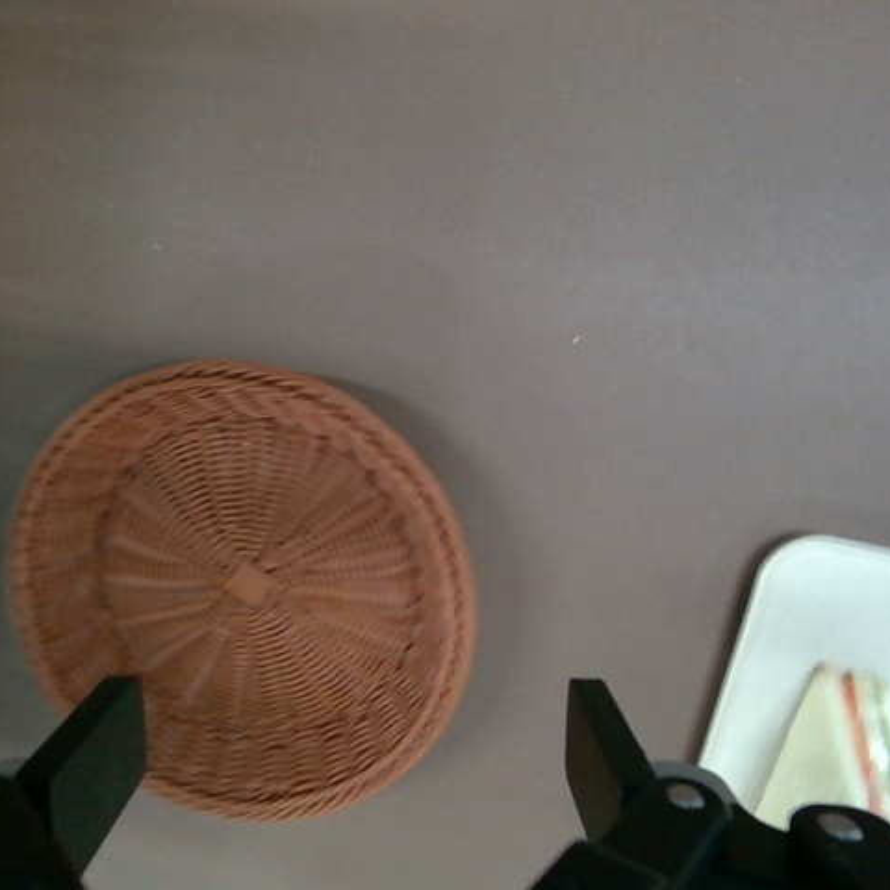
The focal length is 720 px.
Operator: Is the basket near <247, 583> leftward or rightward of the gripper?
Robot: left
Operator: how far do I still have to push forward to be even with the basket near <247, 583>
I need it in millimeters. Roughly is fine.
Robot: 295
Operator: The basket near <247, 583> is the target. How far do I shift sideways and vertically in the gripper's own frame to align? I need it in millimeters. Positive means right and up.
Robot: [-95, -81]
